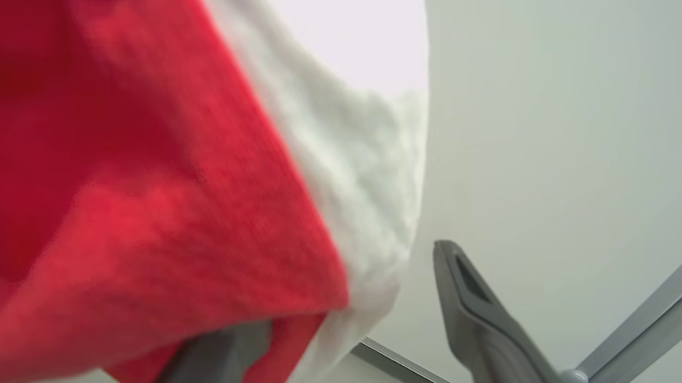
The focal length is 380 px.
Q1. Depth-wise, point 412,328 or point 552,151: which comes first?
A1. point 552,151

Q2. distance from point 676,104 to point 412,328 in cm? Digits only.
A2. 49.2

Q3. How far are point 514,254 and point 676,43 from each other in cm? Digits only.
A3. 31.9

Q4. Tell me how far into the scene point 514,254 sits, measured from the camera. In cm, please. Digits only.
A4. 56.1

Q5. depth from camera for point 448,160
In cm, please. Digits only.
A5. 55.1

